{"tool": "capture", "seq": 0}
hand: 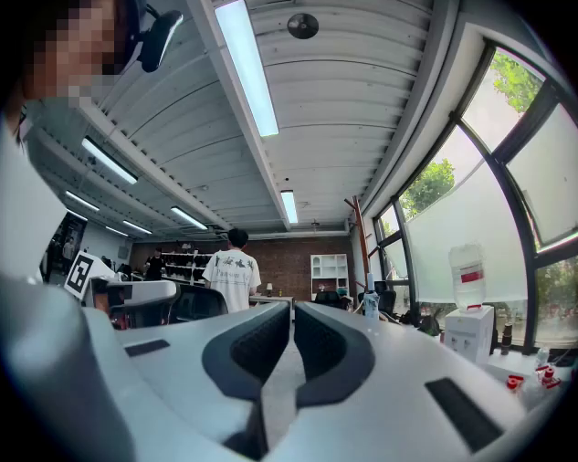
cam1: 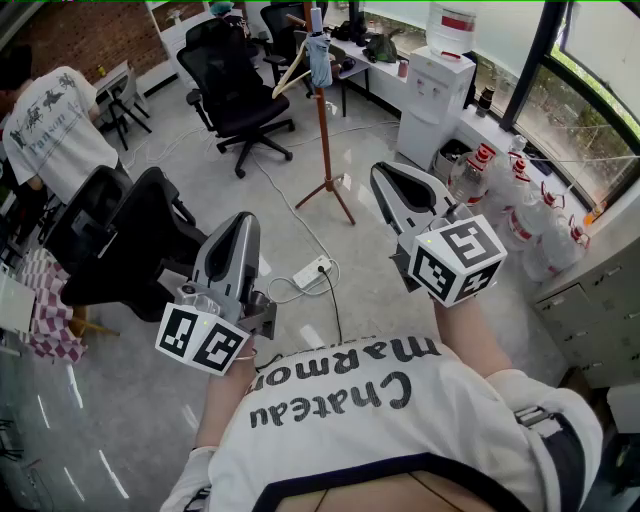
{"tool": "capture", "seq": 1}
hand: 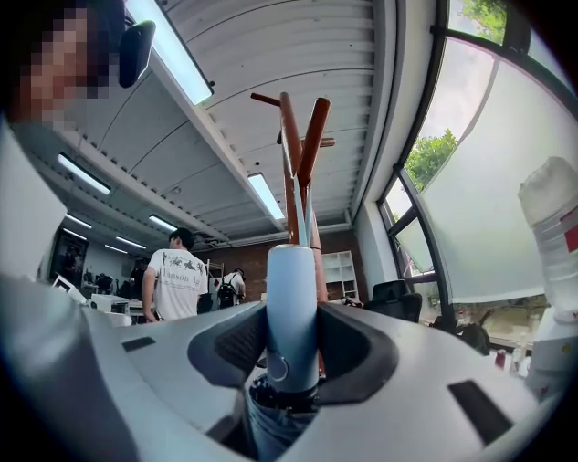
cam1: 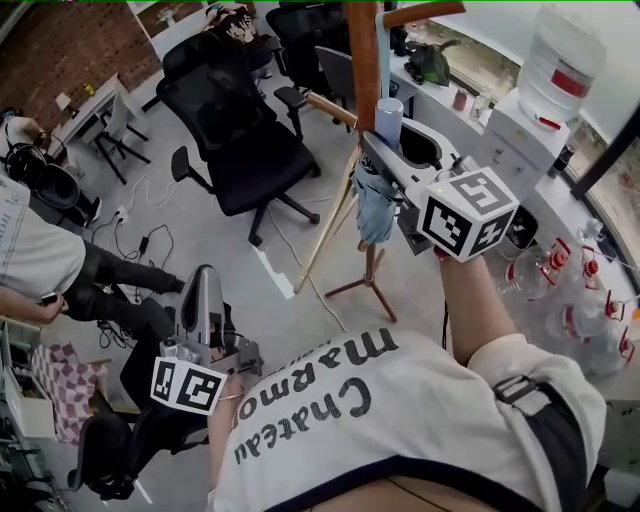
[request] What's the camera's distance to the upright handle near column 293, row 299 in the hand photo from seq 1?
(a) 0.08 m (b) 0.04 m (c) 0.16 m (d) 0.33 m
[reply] a
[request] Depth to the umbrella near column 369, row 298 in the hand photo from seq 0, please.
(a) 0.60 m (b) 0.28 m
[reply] a
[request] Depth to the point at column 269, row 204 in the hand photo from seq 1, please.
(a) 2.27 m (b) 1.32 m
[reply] a
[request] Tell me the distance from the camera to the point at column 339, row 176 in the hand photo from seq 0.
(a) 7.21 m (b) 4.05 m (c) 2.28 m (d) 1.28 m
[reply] c
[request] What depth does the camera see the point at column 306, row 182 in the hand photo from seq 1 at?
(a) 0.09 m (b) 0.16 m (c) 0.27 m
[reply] b
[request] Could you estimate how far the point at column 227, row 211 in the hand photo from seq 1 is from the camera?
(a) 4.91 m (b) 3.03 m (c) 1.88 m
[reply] b
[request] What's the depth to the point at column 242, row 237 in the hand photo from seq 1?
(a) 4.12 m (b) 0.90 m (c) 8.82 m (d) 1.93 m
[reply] a
